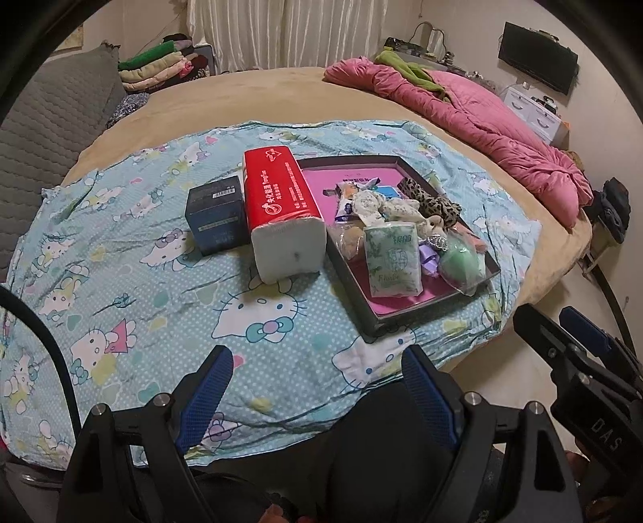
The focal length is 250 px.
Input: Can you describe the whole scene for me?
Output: A bedroom is seen past two black gripper arms, with a large tan-covered bed in the middle. A blue cartoon-print sheet is spread over the bed, and packages and a tray of small items sit on it. Folded fabrics, a pink quilt and a wall-mounted screen can be seen further back.
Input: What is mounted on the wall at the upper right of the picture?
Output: A black flat screen
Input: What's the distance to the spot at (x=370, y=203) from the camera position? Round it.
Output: 29 centimetres
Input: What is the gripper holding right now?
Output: Nothing, it's empty.
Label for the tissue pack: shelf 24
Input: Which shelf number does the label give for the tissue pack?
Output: Shelf 24
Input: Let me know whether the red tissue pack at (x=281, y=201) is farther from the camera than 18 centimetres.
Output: Yes
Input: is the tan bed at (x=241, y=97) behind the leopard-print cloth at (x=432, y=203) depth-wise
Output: Yes
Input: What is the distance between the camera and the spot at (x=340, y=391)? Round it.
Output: 23 centimetres
